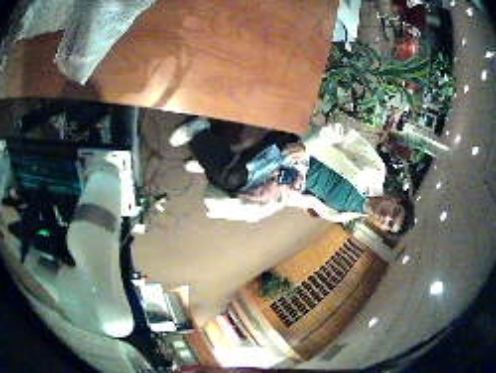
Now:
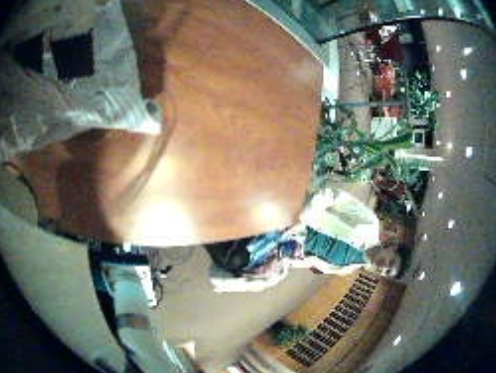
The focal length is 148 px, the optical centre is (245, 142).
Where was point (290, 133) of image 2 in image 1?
[304, 22]
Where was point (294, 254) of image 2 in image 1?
[294, 185]
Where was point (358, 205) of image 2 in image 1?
[367, 146]
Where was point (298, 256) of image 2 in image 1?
[298, 189]
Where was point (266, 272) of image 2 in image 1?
[264, 195]
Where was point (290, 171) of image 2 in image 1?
[302, 63]
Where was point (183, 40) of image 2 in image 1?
out of view
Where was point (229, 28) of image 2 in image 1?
out of view
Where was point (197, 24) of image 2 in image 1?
out of view
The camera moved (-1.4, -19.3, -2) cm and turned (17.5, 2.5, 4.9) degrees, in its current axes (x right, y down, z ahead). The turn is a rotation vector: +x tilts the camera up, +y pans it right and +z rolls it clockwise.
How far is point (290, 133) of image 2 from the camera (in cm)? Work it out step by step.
In image 1: (304, 22)
Lens distortion: too large to triangulate
Estimated depth ≈ 41.4 cm
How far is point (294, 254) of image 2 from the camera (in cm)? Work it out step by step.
In image 1: (294, 185)
Lens distortion: too large to triangulate
Estimated depth ≈ 65.4 cm
